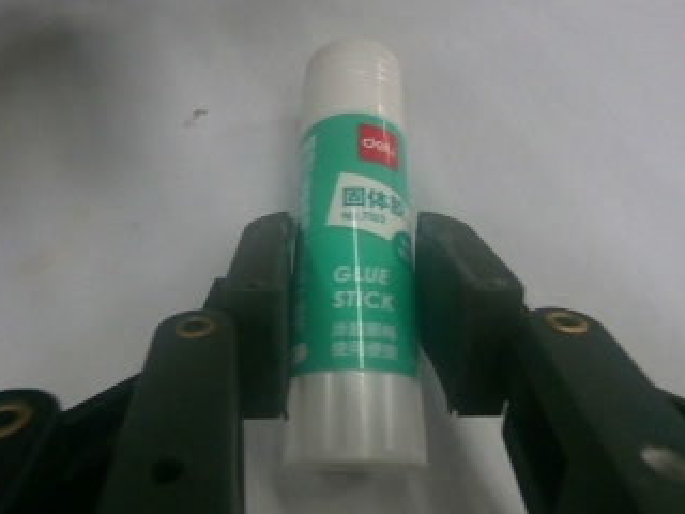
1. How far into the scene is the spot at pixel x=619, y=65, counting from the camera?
151 mm
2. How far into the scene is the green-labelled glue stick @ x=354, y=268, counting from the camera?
77 mm
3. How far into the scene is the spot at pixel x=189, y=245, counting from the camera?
113 mm
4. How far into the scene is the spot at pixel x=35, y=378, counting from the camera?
96 mm
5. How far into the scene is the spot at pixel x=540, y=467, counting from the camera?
63 mm
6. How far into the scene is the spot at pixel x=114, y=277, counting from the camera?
108 mm
